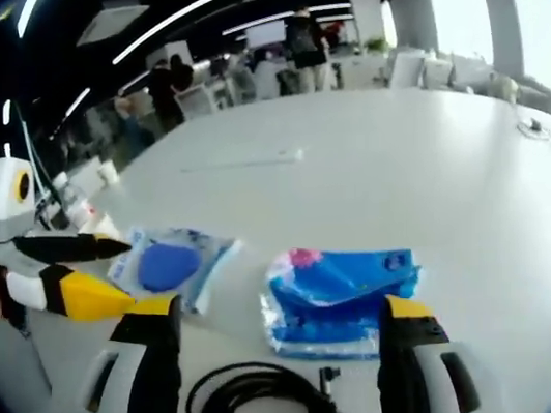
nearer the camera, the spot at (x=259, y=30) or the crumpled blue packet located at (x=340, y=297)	The crumpled blue packet located at (x=340, y=297).
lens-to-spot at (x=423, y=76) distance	74.5 in.
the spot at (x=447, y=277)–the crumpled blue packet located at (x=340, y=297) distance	4.6 in.
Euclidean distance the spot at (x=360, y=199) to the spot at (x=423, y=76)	111.9 in.
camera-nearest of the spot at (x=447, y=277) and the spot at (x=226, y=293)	The spot at (x=447, y=277).
